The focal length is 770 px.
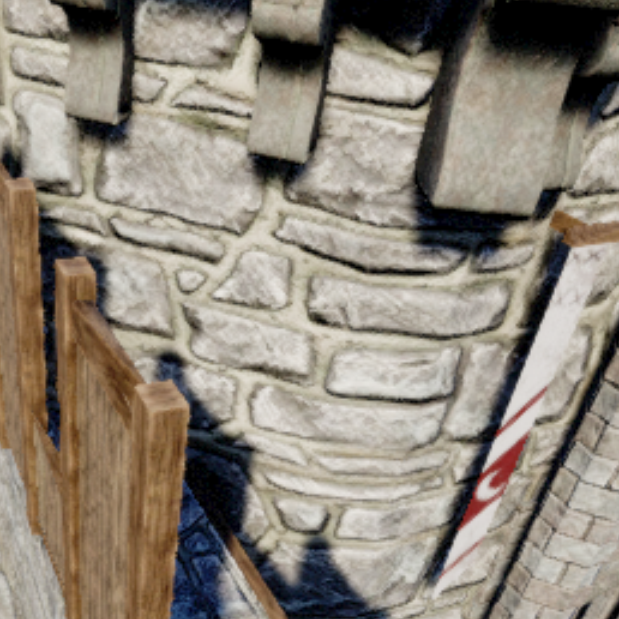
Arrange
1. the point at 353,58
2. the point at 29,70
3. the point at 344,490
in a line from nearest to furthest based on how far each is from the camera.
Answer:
the point at 353,58, the point at 29,70, the point at 344,490

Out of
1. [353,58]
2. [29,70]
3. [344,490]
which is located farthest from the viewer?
[344,490]

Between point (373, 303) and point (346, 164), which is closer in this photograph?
point (346, 164)

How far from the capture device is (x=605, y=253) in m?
4.66

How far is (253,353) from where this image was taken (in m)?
4.86

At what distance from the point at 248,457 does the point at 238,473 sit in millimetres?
177

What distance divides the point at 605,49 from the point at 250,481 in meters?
3.17

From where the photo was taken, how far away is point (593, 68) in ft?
12.7

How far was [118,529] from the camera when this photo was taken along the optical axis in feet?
9.30

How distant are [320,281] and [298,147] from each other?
2.64ft

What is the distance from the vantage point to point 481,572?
6.39 m

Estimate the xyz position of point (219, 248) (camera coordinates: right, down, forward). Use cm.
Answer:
(-56, -33, 465)

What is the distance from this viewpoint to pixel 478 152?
381 centimetres

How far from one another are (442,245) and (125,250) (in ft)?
6.16

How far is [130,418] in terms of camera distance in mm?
2493

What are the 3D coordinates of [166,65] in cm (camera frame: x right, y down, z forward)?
(-79, -124, 432)

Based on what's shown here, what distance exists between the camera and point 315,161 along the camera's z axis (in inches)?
170

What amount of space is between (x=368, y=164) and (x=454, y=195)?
0.60 m

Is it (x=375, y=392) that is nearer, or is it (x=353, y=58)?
(x=353, y=58)

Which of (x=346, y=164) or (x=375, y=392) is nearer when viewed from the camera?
(x=346, y=164)

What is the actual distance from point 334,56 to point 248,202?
859 mm

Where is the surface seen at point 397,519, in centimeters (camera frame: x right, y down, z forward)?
(61, 152, 542)

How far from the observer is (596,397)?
5517mm
